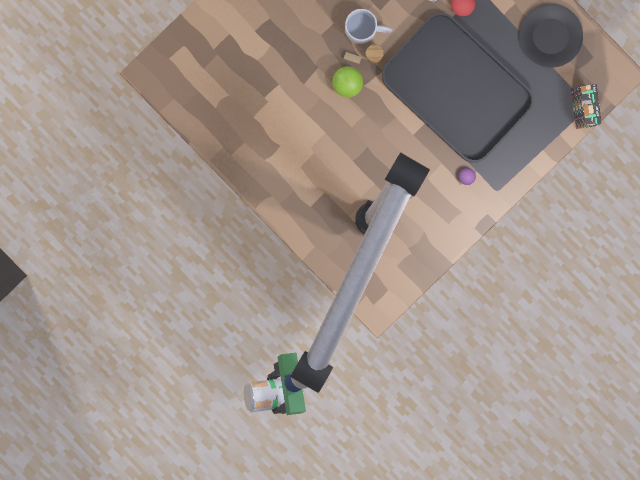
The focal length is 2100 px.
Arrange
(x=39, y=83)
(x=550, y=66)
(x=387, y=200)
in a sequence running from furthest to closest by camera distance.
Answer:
1. (x=39, y=83)
2. (x=550, y=66)
3. (x=387, y=200)

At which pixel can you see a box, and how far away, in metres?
[586,106], 4.705 metres

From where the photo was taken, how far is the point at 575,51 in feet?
15.95

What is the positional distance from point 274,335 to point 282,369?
1039 millimetres

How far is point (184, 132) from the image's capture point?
487.8 cm

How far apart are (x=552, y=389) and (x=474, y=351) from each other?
228 mm

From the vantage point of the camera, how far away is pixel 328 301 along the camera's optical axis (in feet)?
18.09

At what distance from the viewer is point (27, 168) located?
5.51 metres

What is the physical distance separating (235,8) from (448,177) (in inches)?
24.90

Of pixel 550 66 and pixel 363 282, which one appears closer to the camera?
pixel 363 282

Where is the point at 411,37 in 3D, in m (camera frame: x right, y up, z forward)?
(0.211, 0.467, 4.835)

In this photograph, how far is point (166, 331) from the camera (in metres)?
5.51

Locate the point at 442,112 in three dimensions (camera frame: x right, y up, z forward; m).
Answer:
(0.285, 0.296, 4.874)

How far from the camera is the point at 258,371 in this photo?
5516mm

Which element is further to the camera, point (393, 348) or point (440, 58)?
point (393, 348)

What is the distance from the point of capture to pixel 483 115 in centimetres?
487.4

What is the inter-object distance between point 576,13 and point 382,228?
986mm

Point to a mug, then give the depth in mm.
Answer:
(363, 26), 4872 mm

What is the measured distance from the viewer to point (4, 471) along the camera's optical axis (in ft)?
18.10
